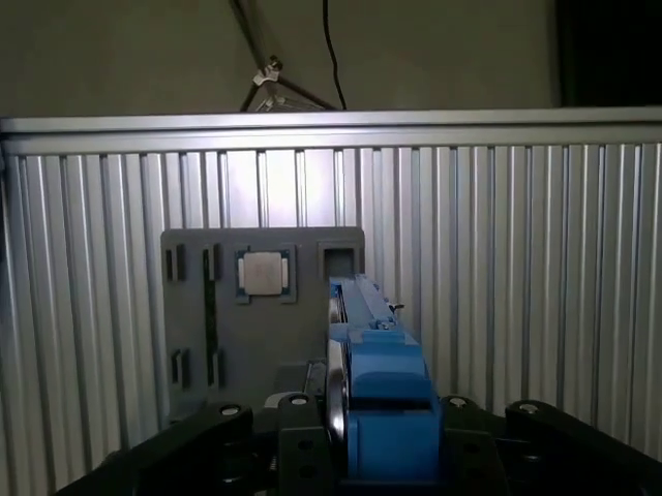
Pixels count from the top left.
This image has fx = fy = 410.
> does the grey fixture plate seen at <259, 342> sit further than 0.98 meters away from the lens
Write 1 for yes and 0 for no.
0
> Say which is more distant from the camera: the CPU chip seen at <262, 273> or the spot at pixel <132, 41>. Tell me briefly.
Looks like the spot at pixel <132, 41>.
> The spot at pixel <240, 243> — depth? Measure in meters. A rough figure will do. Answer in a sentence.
I'd say 0.41 meters.
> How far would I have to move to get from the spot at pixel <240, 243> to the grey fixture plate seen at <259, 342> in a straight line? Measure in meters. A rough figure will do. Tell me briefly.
Somewhere around 0.10 meters.
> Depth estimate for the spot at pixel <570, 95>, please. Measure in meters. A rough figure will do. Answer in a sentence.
That's 1.16 meters.
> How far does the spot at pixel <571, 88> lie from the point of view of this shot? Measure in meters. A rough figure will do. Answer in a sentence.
That's 1.16 meters.
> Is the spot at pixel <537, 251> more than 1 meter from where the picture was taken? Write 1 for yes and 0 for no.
0
